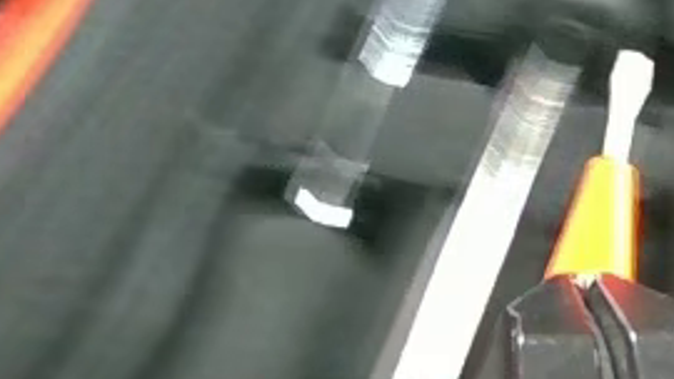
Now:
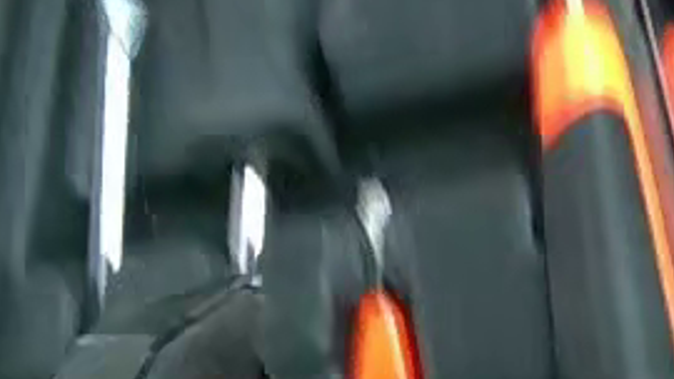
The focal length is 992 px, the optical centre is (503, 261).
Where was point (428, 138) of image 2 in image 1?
out of view
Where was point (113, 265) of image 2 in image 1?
[400, 79]
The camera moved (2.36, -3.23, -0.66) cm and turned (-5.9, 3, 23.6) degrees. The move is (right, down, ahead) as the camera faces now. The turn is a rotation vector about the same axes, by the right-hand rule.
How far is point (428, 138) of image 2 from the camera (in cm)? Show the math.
In image 1: out of view, so can't triangulate
Depth by eye: about 15.6 cm
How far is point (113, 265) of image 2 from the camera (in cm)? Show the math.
In image 1: (400, 79)
Lens distortion: small
With the camera's turn undone = (400, 79) rotated by (5.9, -3, -23.6) degrees = (258, 41)
Disparity in y = 41 - 265 = -224 px
Pixels from centre = 41 - 261 = -220 px
Depth = (focal length * move down - pixels from centre * move ahead) / disparity = (992 * (-3.23) - (-220) * (-0.66)) / (-224) = (-3204.16 - 145.2) / (-224) = -3349.36 / (-224) = 15.0 cm
